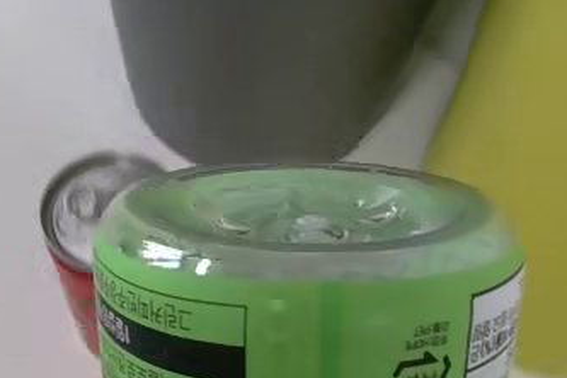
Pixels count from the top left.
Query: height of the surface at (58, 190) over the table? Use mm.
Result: 104
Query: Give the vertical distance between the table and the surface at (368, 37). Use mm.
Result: 111
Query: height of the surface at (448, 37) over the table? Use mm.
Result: 25
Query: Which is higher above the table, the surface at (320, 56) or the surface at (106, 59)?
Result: surface at (320, 56)
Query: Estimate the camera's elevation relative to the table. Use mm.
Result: 313
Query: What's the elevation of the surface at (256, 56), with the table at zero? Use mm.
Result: 102
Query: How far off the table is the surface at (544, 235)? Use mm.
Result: 113
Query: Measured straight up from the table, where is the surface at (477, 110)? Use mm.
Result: 123
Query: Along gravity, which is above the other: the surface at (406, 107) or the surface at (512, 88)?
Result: surface at (512, 88)
